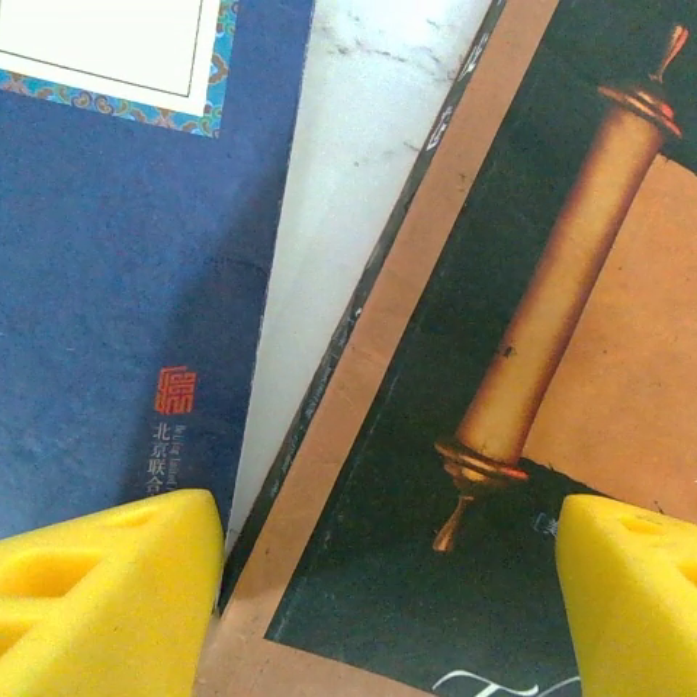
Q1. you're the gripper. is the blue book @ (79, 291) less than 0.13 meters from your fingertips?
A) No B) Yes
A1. B

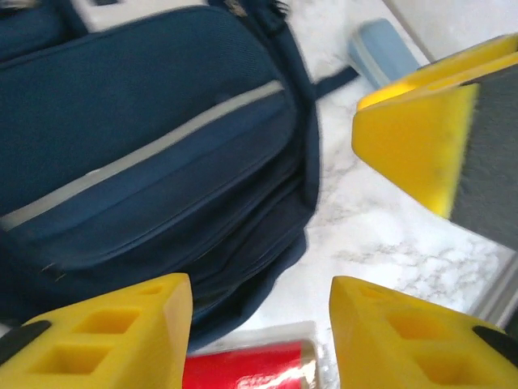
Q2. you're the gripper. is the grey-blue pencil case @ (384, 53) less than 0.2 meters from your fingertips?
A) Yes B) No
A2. B

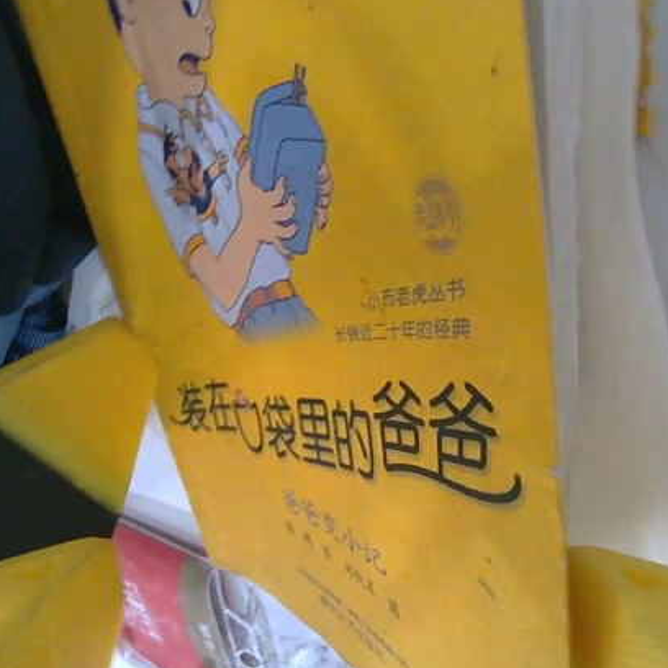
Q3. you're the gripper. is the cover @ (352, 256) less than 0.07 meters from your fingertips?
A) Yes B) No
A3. A

